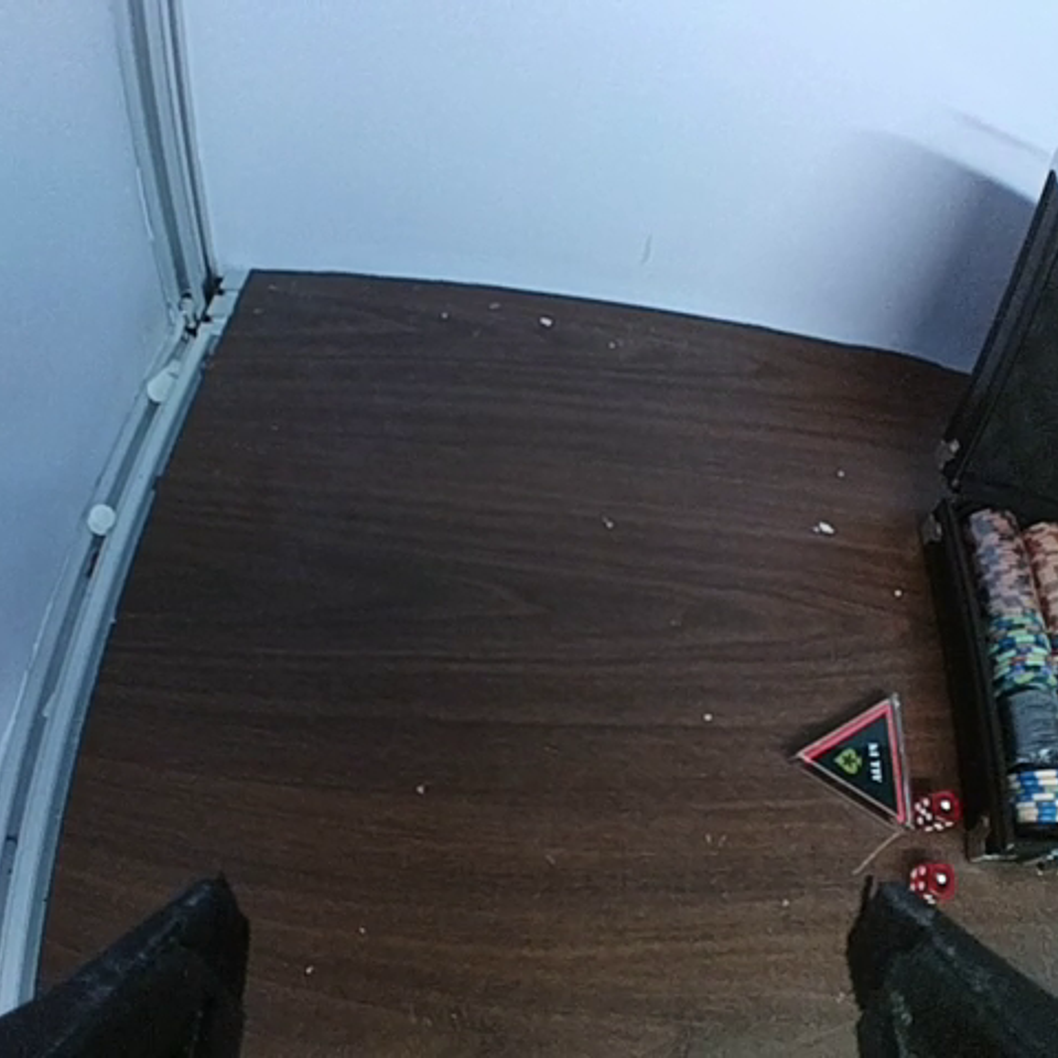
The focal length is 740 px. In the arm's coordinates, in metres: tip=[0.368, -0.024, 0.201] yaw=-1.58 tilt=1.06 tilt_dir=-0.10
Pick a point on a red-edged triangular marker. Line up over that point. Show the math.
Red-edged triangular marker: pixel (858, 759)
Where the gripper would land: (470, 985)
Error right in the picture ≈ 0.175 m
Error up in the picture ≈ 0.097 m
Picture right, in the arm's axes = (cos(yaw), sin(yaw)) = (cos(-1.58), sin(-1.58)) = (-0.009, -1.000)
Picture up, in the arm's axes = (-sin(yaw), cos(yaw)) = (1.000, -0.009)
Move = error right × picture right + error up × picture up = 0.175 × (-0.009, -1.000) + 0.097 × (1.000, -0.009) = (0.095, -0.176) m
New position = tip + move = (0.368, -0.024) + (0.095, -0.176) = (0.463, -0.200) m
Length of the move = √(0.095² + (-0.176)²) = 0.200 m
Lined up to begin with (within 0.02 m)? 0.200 ≥ 0.02, so no
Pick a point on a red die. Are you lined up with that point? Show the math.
Red die: pixel (935, 814)
Where the gripper would land: (470, 985)
Error right in the picture ≈ 0.209 m
Error up in the picture ≈ 0.065 m
Picture right, in the arm's axes = (cos(yaw), sin(yaw)) = (cos(-1.58), sin(-1.58)) = (-0.009, -1.000)
Picture up, in the arm's axes = (-sin(yaw), cos(yaw)) = (1.000, -0.009)
Move = error right × picture right + error up × picture up = 0.209 × (-0.009, -1.000) + 0.065 × (1.000, -0.009) = (0.063, -0.210) m
New position = tip + move = (0.368, -0.024) + (0.063, -0.210) = (0.431, -0.234) m
Length of the move = √(0.063² + (-0.210)²) = 0.219 m
Lined up (within 0.02 m)? 0.219 ≥ 0.02, so no
